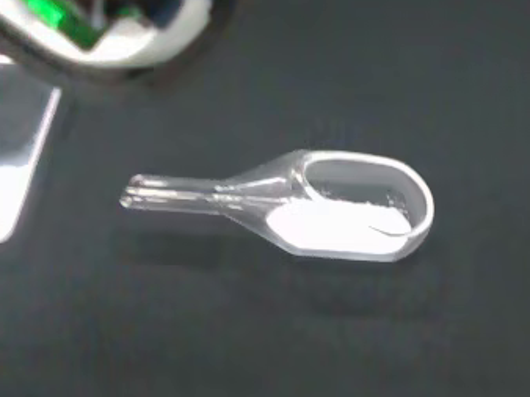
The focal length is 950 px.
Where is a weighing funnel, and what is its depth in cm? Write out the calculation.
Position in the image: (322, 214)
Endpoints: (127, 186), (433, 214)
Span in pixels = √((433 − 127)² + (214 − 186)²) = 307 px
Actual span ≈ 11.0 cm
Depth = focal length × actual span / span in pixels = 950 × 11.0 / 307 = 34.0 cm
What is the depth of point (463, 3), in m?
0.390
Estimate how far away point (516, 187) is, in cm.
34.3
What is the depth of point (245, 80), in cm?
37.0
